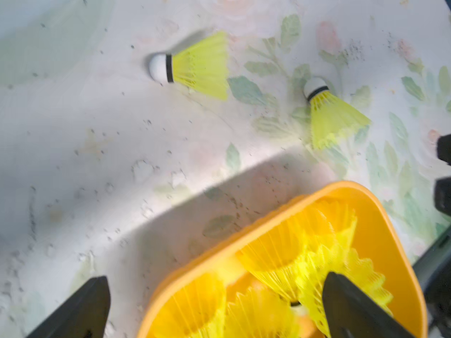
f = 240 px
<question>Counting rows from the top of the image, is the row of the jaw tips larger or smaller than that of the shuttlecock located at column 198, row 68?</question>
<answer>The row number is larger for the jaw tips.</answer>
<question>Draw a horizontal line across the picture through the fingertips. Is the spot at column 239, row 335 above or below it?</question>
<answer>In the picture, the spot at column 239, row 335 is below the fingertips.</answer>
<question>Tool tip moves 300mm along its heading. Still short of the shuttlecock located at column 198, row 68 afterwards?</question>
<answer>Nope.</answer>
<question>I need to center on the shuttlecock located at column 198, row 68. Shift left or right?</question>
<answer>Left, no doubt.</answer>
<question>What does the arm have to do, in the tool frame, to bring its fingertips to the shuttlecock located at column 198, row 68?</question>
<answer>You'd move 17mm to the left, 41mm up and 181mm forward.</answer>
